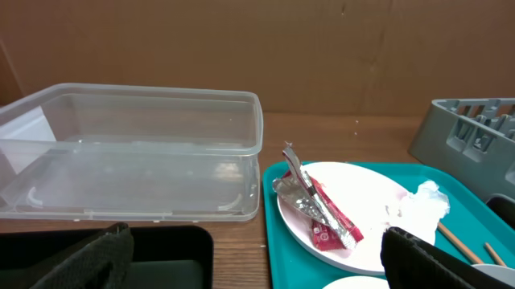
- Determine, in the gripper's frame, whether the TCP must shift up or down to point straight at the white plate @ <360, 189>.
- Down
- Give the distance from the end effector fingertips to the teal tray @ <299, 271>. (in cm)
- 20 cm
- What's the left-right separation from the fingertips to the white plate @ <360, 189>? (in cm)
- Right by 15 cm
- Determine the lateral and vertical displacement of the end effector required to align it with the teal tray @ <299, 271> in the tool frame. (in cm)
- Right by 4 cm; down by 16 cm
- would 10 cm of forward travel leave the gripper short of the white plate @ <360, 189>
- Yes
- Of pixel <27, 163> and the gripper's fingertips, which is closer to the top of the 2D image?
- Pixel <27, 163>
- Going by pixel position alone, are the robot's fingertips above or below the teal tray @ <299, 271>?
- Above
